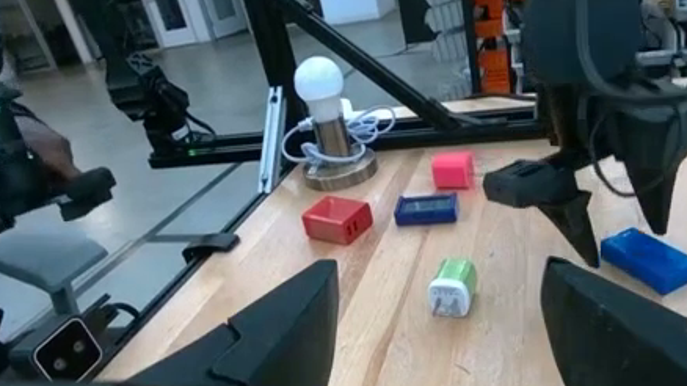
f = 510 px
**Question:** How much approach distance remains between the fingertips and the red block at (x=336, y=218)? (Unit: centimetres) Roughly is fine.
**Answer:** 36 cm.

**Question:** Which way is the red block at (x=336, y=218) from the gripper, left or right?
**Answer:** Left.

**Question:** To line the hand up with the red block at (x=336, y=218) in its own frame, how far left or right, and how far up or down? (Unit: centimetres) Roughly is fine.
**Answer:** Left 6 cm, down 14 cm.

